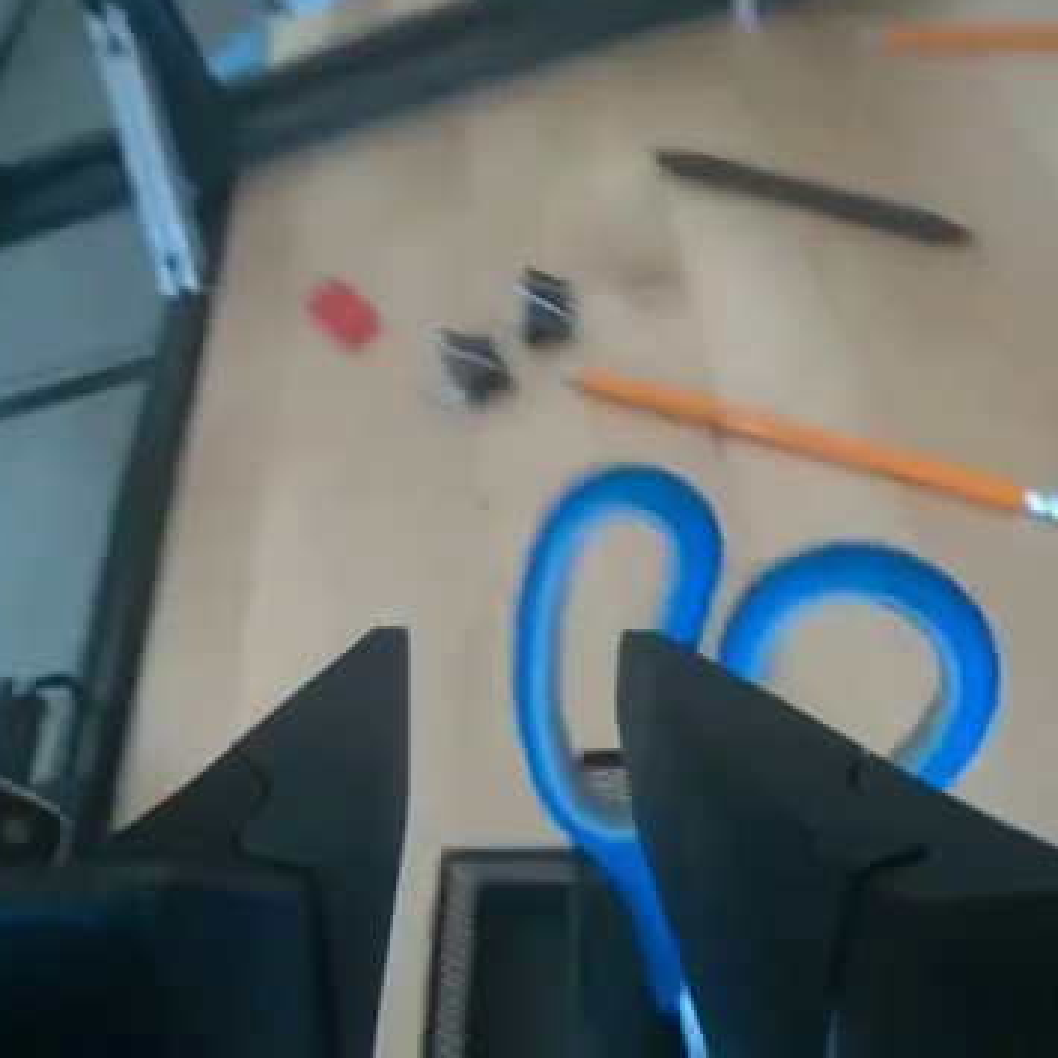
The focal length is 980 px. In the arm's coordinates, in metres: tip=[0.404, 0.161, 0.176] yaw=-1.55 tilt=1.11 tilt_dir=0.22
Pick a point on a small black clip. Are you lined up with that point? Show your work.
Small black clip: at (543, 287)
Where the gripper would land if it went straight down: (755, 1054)
Gap right in the image ≈ -0.027 m
Gap up in the image ≈ 0.290 m
Image right, in the arm's axes = (cos(yaw), sin(yaw)) = (cos(-1.55), sin(-1.55)) = (0.021, -1.000)
Image up, in the arm's axes = (-sin(yaw), cos(yaw)) = (1.000, 0.021)
Move = gap right × image right + gap up × image up = -0.027 × (0.021, -1.000) + 0.290 × (1.000, 0.021) = (0.289, 0.033) m
New position = tip + move = (0.404, 0.161) + (0.289, 0.033) = (0.693, 0.194) m
Length of the move = √(0.289² + 0.033²) = 0.291 m
Lined up (within 0.02 m)? 0.291 ≥ 0.02, so no
